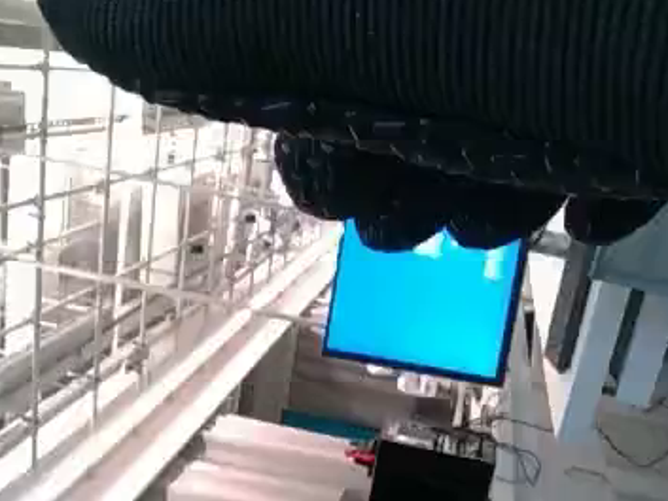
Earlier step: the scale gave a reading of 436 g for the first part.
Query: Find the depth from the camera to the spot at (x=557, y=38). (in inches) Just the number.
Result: 2.4
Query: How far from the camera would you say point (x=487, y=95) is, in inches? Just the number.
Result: 2.6
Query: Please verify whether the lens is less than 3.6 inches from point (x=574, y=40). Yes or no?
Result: Yes
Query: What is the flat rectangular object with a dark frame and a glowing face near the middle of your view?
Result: It is a screen, such as a monitor.
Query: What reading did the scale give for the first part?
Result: The scale gave a reading of 436 g for the first part.
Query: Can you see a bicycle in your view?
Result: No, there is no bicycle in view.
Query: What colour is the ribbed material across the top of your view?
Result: The ribbed material is black.
